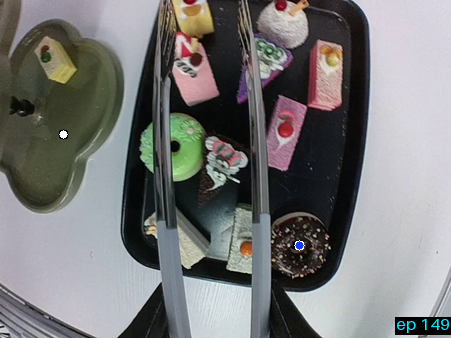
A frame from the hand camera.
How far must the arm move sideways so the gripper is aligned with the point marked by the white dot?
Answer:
left: 20.2 centimeters
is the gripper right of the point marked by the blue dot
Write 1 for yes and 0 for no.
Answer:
0
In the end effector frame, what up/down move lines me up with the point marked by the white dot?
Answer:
up: 1.0 centimeters
